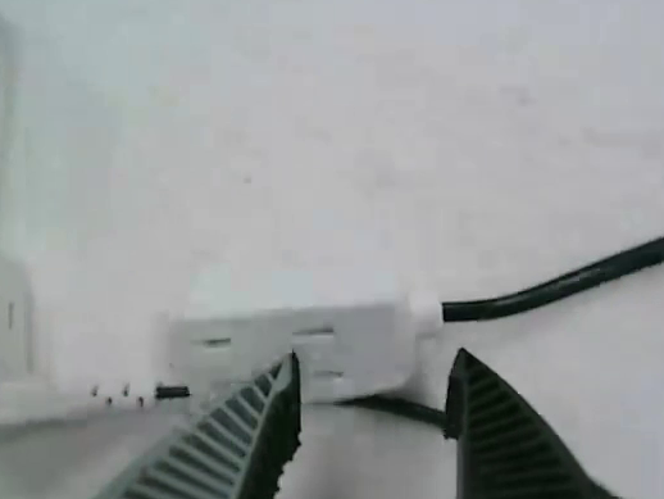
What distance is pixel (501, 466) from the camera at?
3.8 inches
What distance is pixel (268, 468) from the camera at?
4.0 inches
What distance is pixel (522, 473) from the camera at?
3.8 inches
